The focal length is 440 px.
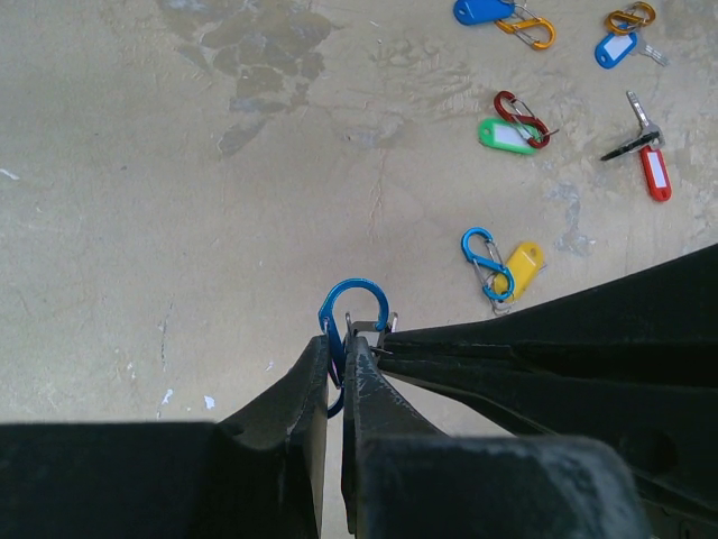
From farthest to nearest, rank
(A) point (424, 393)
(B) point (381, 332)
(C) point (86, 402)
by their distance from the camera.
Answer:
(A) point (424, 393)
(C) point (86, 402)
(B) point (381, 332)

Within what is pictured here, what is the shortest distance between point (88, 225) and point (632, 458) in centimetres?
25.5

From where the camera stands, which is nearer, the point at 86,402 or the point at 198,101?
the point at 86,402

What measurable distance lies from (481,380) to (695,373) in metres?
0.04

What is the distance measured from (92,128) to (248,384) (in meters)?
0.17

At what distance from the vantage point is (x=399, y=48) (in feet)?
0.97

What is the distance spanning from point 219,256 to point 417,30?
0.21m

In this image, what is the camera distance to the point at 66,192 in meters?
0.23

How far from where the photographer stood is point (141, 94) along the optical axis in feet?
0.81

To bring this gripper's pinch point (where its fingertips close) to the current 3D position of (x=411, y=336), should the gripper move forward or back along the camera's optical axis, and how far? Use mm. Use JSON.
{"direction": "back", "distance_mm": 19}

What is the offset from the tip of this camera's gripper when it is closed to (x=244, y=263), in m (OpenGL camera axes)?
(-0.061, 0.031, -0.104)

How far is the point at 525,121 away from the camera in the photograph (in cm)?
31.3

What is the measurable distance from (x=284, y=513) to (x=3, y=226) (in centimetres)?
24.5

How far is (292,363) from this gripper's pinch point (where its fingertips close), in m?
0.11

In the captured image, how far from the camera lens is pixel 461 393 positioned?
0.383 ft

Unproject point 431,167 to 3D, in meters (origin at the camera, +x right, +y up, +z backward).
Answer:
(0.045, 0.071, -0.294)

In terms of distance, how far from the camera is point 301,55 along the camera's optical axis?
0.28 m

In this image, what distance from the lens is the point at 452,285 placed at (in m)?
0.29

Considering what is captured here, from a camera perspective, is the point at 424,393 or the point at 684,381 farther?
the point at 424,393

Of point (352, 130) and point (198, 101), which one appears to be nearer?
point (198, 101)

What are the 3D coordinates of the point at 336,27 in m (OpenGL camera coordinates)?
(-0.019, 0.162, -0.285)

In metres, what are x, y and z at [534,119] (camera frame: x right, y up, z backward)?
(0.123, 0.111, -0.315)

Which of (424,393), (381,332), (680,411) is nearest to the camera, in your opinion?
(680,411)

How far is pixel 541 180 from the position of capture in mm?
319

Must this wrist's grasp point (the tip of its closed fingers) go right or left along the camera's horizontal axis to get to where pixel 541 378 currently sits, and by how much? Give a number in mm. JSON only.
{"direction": "right", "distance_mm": 47}

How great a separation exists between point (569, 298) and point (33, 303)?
0.25 metres

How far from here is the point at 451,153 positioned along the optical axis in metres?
0.30
